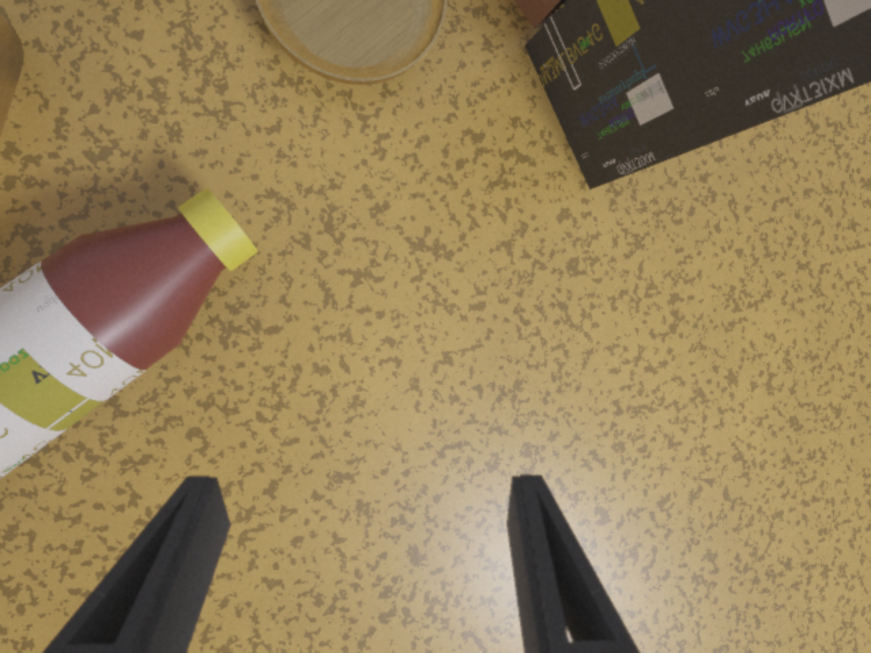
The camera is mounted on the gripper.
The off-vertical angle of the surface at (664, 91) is 0°.
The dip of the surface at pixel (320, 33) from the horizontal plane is 0°.
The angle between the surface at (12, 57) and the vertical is 0°.
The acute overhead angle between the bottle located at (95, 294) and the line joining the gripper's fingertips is 38°.
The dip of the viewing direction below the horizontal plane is 75°.
